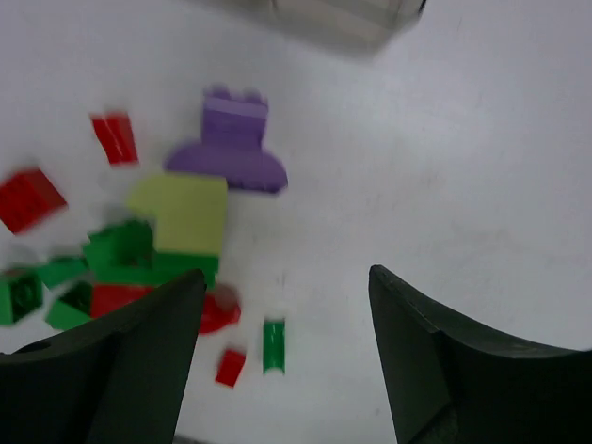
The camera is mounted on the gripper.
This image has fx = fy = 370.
Q1. How far does the point at (259, 219) lie from the point of view of this shot?
(A) 10.1 in
(B) 18.6 in
A1. A

Q2. Would you say the point at (380, 169) or the point at (136, 207) is farther from the camera?
(A) the point at (380, 169)
(B) the point at (136, 207)
A2. A

Q3. How far from the camera would you say the point at (418, 260) is?
(A) 10.4 in
(B) 49.9 in
(C) 22.7 in
A3. A

Q4. The point at (395, 55) is how far from the point at (273, 323)?
(A) 3.5 in
(B) 7.8 in
(C) 5.2 in
(D) 11.7 in
A4. B

